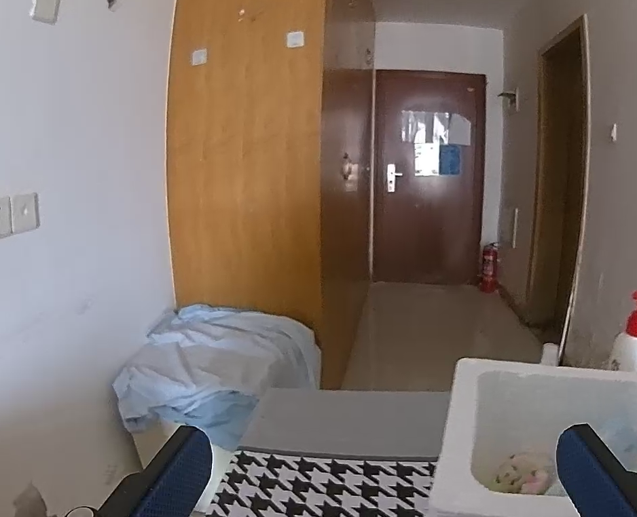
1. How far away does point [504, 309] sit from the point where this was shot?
About 3.12 meters.
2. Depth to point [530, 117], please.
About 2.72 meters.
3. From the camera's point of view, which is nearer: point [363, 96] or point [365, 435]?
Point [365, 435].
